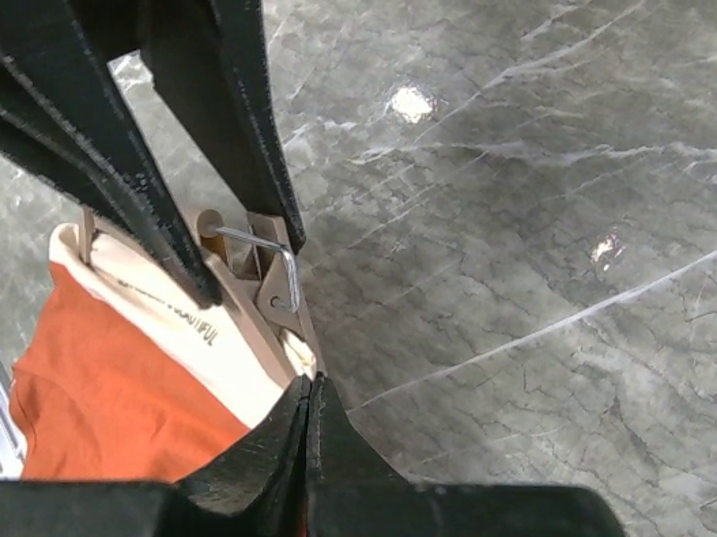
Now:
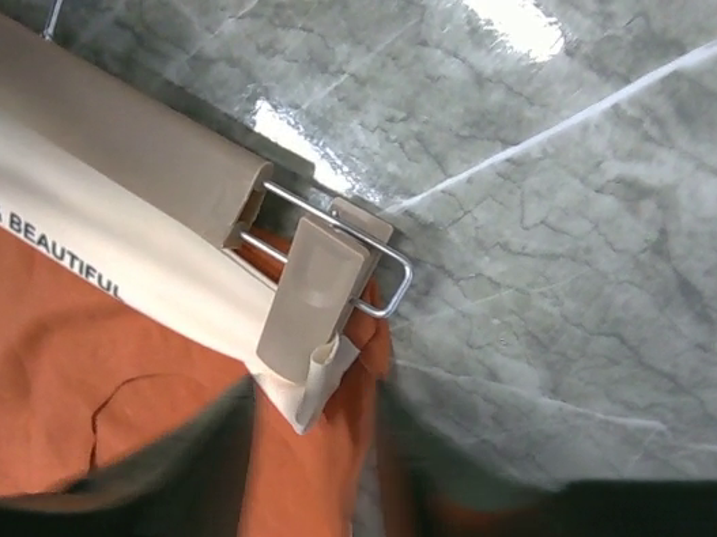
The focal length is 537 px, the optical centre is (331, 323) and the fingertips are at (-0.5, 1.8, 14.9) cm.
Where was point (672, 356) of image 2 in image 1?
[631, 489]
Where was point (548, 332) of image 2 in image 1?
[545, 466]
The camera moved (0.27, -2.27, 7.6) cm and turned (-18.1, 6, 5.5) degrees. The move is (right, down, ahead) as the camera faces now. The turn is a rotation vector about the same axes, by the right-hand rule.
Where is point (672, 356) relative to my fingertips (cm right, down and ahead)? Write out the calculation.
In image 1: (631, 489)
Lens distortion: small
Corrected for the turn = (631, 489) rotated by (18.1, -6, -5.5) degrees = (557, 287)
Disparity in x = 557 - 672 = -115 px
Pixels from centre = 557 - 331 = 226 px
Depth = (focal length * move right - pixels from centre * move ahead) / disparity = (537 * 0.27 - 226 * 7.6) / (-115) = (144.99 - 1717.6) / (-115) = -1572.61 / (-115) = 13.7 cm
Right of the camera = (x - centre x) * depth / focal length = (672 - 331) * 13.7 / 537 = 8.7 cm
Down from the camera = (y - centre y) * depth / focal length = (356 - 323) * 13.7 / 537 = 0.8 cm
Offset = (right, down, depth) - fingertips = (8.7, 0.8, 13.7) - (-0.5, 1.8, 14.9) = (9.2, -1.0, -1.2) cm
Between the fingers? no
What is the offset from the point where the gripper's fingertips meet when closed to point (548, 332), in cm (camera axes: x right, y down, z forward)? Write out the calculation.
In image 1: (545, 466)
Lens distortion: small
Corrected for the turn = (545, 466) rotated by (18.1, -6, -5.5) degrees = (481, 274)
Disparity in x = 481 - 548 = -67 px
Pixels from centre = 481 - 331 = 150 px
Depth = (focal length * move right - pixels from centre * move ahead) / disparity = (537 * 0.27 - 150 * 7.6) / (-67) = (144.99 - 1140) / (-67) = -995.01 / (-67) = 14.9 cm
Right of the camera = (x - centre x) * depth / focal length = (548 - 331) * 14.9 / 537 = 6.0 cm
Down from the camera = (y - centre y) * depth / focal length = (332 - 323) * 14.9 / 537 = 0.2 cm
Offset = (right, down, depth) - fingertips = (6.0, 0.2, 14.9) - (-0.5, 1.8, 14.9) = (6.5, -1.6, 0.0) cm
Between the fingers? no
